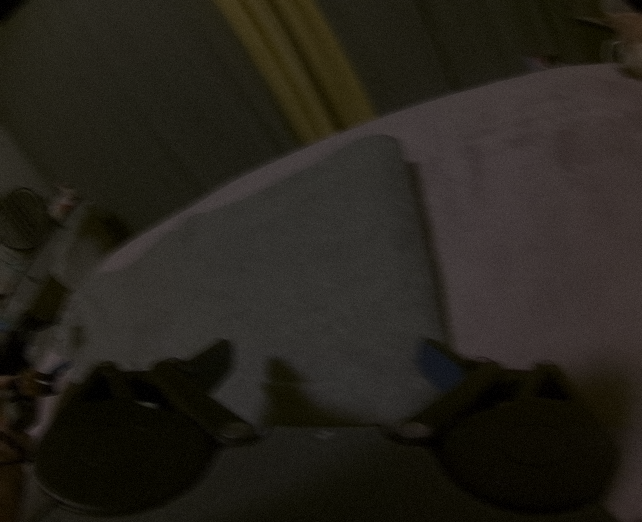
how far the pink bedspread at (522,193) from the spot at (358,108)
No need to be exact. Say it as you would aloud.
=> Ninety-six centimetres
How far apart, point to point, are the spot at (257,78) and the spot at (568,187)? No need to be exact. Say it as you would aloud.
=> One hundred eight centimetres
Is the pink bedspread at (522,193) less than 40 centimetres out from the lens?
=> Yep
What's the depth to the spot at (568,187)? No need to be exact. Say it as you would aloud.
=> Eighteen centimetres
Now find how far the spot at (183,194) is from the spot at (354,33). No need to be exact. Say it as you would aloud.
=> One hundred six centimetres
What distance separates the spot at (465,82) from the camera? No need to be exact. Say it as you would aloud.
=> Eighty-three centimetres
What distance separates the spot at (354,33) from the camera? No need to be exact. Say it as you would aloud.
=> Seventy-seven centimetres
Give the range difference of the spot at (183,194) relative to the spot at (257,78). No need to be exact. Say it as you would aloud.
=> Forty-one centimetres
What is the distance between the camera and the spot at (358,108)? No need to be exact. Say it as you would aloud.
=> Ninety-eight centimetres
